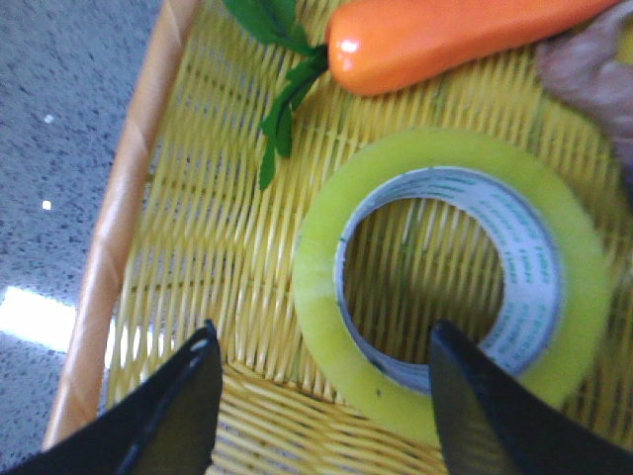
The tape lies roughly 9.6 cm from the fingertips.
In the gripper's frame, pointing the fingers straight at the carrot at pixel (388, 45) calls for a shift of 3.0 cm right and 7.1 cm up.
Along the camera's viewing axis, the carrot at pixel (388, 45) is 20.4 cm out.
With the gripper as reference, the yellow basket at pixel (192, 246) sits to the left.
